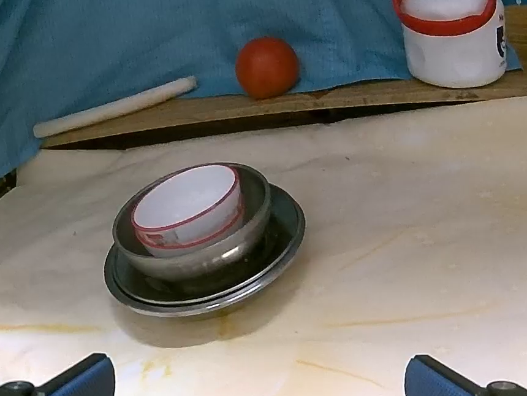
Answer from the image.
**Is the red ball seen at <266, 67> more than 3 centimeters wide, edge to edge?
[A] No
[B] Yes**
B

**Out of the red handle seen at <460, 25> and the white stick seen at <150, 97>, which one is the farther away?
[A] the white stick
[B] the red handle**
A

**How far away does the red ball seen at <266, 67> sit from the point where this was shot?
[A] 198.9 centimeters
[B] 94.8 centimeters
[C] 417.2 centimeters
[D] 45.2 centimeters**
D

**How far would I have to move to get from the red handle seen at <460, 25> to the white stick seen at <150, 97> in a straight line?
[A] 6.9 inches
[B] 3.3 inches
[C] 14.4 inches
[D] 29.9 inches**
C

